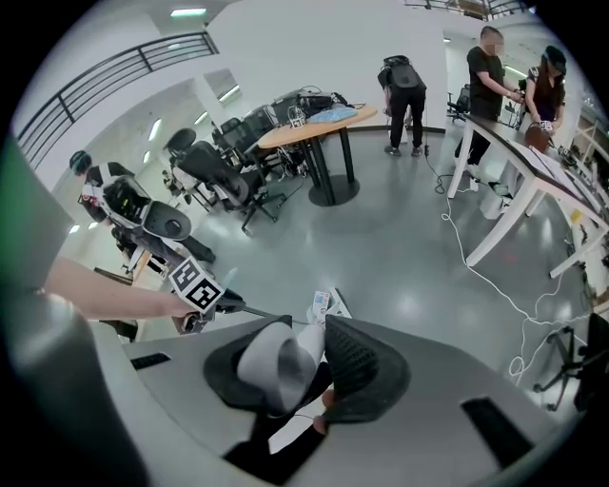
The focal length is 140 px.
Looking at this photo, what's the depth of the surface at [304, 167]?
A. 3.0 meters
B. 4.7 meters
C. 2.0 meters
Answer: C
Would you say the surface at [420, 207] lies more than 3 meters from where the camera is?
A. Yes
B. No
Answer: B
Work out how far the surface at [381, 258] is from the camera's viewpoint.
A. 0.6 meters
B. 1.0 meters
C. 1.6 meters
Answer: B
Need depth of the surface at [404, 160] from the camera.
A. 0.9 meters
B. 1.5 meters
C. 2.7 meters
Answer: B
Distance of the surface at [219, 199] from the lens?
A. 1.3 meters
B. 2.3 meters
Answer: A
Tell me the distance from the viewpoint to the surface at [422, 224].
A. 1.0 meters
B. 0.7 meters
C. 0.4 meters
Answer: A
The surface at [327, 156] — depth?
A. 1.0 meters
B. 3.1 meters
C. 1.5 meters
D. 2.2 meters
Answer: D
